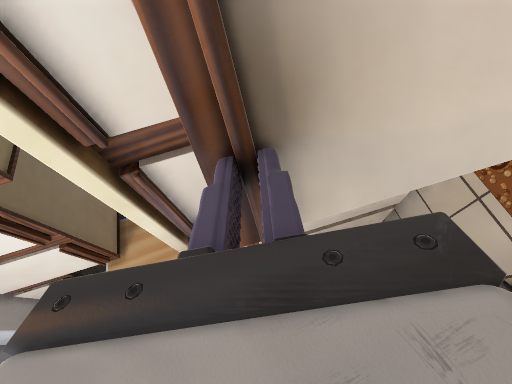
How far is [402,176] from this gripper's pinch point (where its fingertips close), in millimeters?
124

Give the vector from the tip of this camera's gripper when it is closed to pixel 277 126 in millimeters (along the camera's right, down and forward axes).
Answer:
(17, -25, 1)

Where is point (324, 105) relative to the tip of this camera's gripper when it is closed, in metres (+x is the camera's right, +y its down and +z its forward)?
(0.045, -0.037, 0.000)

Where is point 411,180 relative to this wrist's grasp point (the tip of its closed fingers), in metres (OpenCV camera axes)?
(0.127, 0.006, 0.046)

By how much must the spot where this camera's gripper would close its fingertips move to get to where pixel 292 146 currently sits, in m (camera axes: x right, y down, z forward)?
(0.028, -0.014, 0.010)

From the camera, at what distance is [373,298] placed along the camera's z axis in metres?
0.050

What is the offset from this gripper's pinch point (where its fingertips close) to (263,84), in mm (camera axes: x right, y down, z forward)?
(8, -44, -13)

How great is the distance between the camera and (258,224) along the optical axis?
170mm

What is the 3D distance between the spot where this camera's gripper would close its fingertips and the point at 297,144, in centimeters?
3.6

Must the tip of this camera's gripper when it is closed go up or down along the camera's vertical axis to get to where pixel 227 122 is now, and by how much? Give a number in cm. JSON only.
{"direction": "up", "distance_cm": 2.1}

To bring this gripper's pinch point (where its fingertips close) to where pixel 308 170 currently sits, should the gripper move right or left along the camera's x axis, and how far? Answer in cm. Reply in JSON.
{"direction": "right", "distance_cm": 4.1}

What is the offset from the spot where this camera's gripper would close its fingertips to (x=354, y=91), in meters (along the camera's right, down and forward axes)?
(0.063, -0.045, -0.002)

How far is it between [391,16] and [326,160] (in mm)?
85

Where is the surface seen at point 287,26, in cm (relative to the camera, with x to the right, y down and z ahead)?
(1.6, -8.3, 12.6)

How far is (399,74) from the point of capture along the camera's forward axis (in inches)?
5.90

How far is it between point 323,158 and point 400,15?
0.283 feet

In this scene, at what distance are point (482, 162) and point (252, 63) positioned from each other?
20.2 centimetres

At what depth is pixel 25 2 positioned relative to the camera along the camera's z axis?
20.5 centimetres

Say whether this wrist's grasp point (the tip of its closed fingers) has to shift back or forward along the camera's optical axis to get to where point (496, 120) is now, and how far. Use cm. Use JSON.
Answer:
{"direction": "forward", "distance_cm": 3.0}

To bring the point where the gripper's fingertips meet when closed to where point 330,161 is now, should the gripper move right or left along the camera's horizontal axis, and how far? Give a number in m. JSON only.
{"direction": "right", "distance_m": 0.056}
